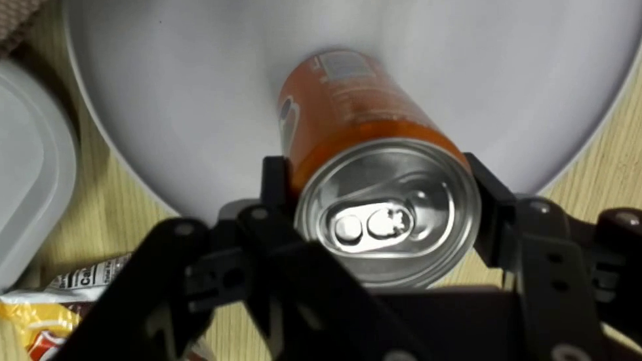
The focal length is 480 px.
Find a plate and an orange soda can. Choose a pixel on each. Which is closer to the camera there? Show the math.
Plate: at (185, 116), depth ≈ 23.4 cm
Orange soda can: at (361, 103), depth ≈ 15.6 cm
Depths: 15.6 < 23.4
Answer: orange soda can
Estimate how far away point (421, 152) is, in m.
0.136
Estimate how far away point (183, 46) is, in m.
0.222
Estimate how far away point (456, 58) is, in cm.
23.5
